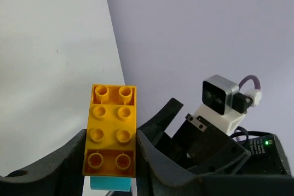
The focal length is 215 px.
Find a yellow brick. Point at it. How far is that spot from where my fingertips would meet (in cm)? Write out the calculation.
Where the fingertips would meet: at (110, 133), depth ≈ 14.9 cm
Yellow brick: at (111, 130), depth ≈ 13.6 cm
Forward = object depth − fingertip depth = 13.6 − 14.9 = -1.3 cm
Right of the fingertips ≈ 0.1 cm
Down from the fingertips ≈ -0.3 cm
Straight-line distance = √(forward² + right² + down²) = √((-1.3)² + 0.1² + (-0.3)²) = 1.3 cm
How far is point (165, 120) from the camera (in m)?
0.31
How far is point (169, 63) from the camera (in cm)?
70.7
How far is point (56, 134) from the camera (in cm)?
46.2
